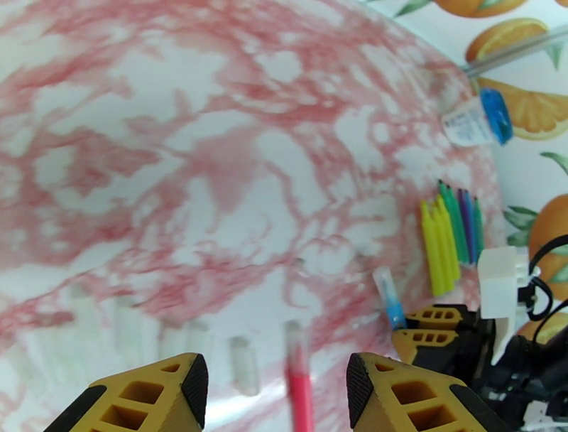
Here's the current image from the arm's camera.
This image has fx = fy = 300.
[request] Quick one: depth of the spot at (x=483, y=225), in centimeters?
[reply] 46.3 cm
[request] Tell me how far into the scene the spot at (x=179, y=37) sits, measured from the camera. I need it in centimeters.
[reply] 20.1 cm
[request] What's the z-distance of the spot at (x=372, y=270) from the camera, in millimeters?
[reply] 277 mm
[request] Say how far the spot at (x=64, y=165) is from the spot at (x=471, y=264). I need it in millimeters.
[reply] 529 mm
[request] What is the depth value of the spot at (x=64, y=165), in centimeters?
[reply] 15.1 cm
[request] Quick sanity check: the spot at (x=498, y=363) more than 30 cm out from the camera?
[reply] Nope
